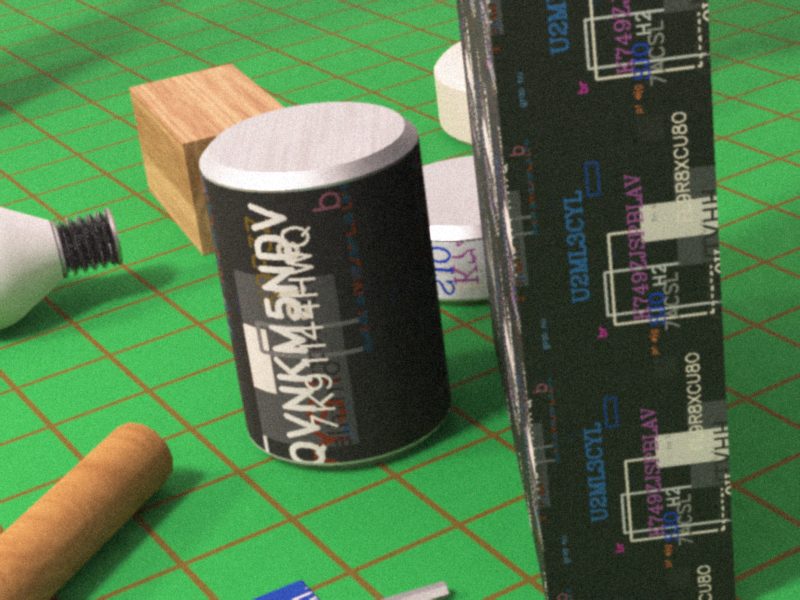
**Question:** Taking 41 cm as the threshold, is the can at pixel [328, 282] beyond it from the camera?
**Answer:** Yes.

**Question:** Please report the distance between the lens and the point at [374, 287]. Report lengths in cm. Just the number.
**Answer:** 56.9

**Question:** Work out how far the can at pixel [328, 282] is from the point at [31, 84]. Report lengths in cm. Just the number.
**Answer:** 54.5

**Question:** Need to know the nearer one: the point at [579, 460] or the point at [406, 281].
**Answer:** point at [579, 460]

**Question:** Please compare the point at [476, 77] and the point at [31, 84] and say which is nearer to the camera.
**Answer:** point at [476, 77]

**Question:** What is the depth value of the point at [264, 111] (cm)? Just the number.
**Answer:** 78.4

